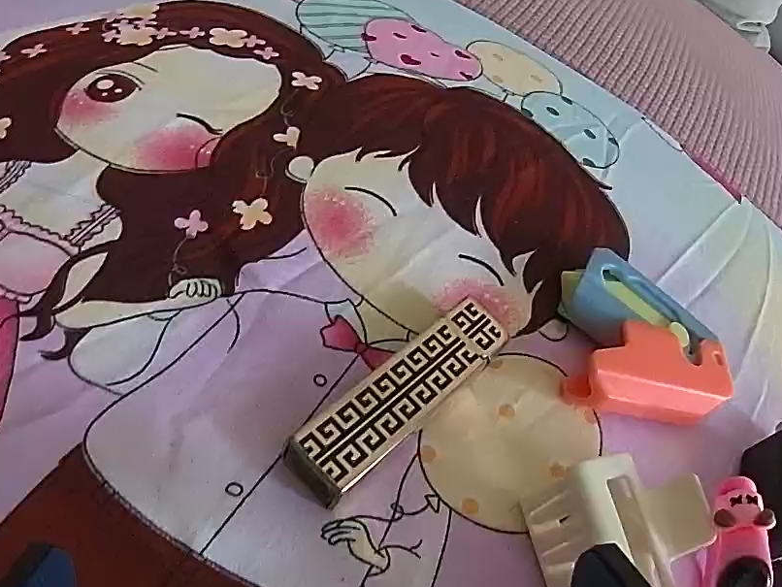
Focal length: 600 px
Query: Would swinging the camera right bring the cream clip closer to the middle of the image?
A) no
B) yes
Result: B) yes
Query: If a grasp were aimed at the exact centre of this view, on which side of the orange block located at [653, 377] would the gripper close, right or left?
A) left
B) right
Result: A) left
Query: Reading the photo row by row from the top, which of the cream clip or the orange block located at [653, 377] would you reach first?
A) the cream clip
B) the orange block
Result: B) the orange block
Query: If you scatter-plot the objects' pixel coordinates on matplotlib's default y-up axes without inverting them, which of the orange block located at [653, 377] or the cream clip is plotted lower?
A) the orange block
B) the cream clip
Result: A) the orange block
